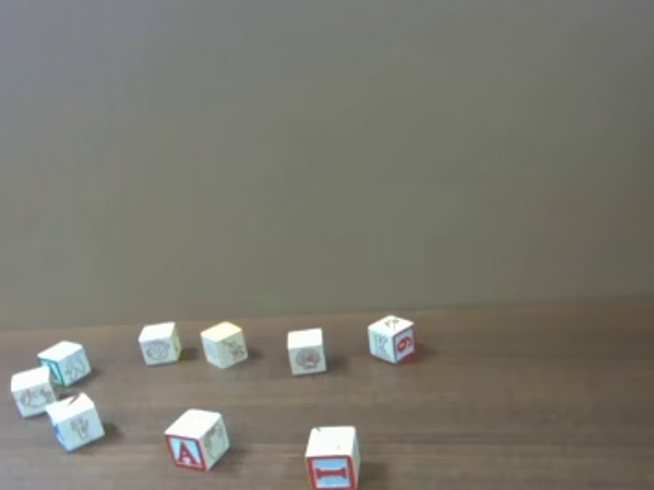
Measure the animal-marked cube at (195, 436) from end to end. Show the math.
Physical size ≈ 4.5 cm
Edge pixels: (187, 410), (207, 470)
Apparent size = sqrt((207 - 187)^2 + (470 - 410)^2) = 63 px
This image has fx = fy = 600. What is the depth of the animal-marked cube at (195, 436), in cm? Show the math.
Depth = focal length * physical size / apparent size = 600 * 4.5 / 63 = 42.9 cm
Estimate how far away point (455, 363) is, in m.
0.513
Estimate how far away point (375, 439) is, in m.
0.429
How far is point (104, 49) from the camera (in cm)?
54.4
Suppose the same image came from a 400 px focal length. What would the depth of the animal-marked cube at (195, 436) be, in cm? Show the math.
Depth = focal length * physical size / apparent size = 400 * 4.5 / 63 = 28.6 cm
